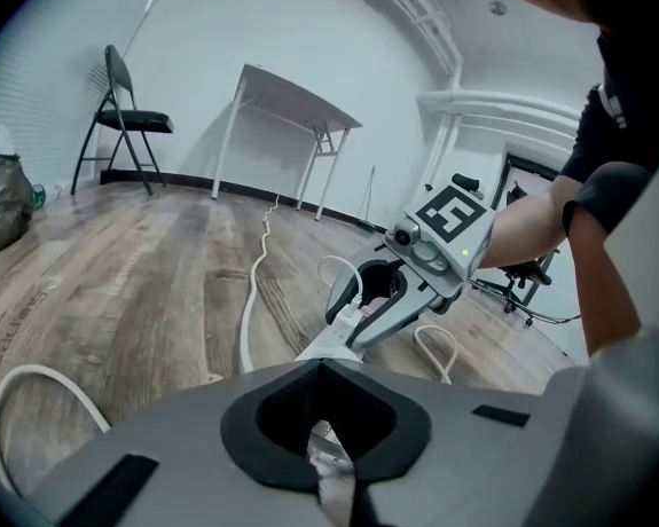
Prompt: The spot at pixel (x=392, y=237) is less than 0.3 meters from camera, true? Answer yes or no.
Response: yes

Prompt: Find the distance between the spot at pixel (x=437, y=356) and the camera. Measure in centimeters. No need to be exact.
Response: Approximately 28 centimeters.

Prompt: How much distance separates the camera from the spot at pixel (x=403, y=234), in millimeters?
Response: 181 millimeters.

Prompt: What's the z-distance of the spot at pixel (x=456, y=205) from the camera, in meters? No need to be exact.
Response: Somewhere near 0.15 meters.

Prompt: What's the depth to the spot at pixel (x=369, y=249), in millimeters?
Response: Close to 215 millimeters.

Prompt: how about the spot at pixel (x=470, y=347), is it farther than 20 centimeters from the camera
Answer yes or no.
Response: yes

